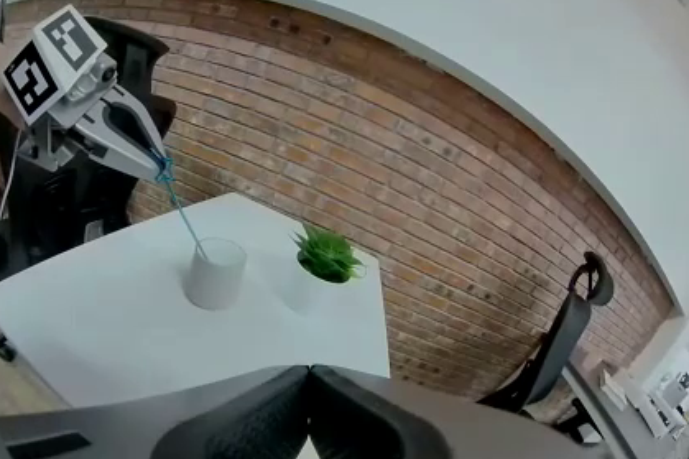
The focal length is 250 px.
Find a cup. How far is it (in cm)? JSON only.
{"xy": [214, 278], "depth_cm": 36.2}
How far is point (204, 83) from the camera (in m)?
0.79
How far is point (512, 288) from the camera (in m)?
0.94
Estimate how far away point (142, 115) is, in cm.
24.0
